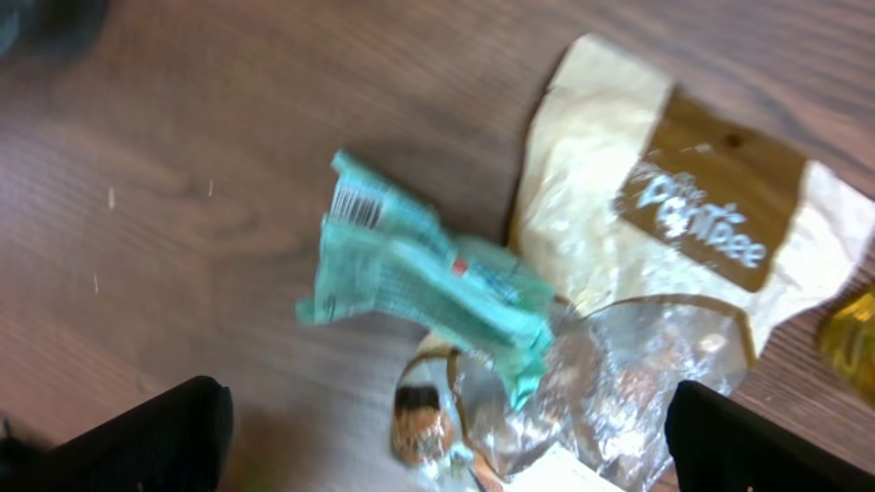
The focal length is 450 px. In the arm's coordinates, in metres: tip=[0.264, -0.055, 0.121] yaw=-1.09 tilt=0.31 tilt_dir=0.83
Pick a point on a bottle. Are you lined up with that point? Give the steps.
Bottle: at (845, 340)
Going straight down, the gripper lands at: (459, 299)
Error right in the picture ≈ 0.168 m
Error up in the picture ≈ -0.022 m
Picture right, in the arm's axes = (cos(yaw), sin(yaw)) = (cos(-1.09), sin(-1.09)) = (0.462, -0.887)
Picture up, in the arm's axes = (-sin(yaw), cos(yaw)) = (0.887, 0.462)
Move = error right × picture right + error up × picture up = 0.168 × (0.462, -0.887) + (-0.022) × (0.887, 0.462) = (0.058, -0.159) m
Goal = tip + move = (0.264, -0.055) + (0.058, -0.159) = (0.322, -0.214) m
Distance to move = √(0.058² + (-0.159)²) = 0.169 m
Lined up (within 0.02 m)? 0.169 ≥ 0.02, so no
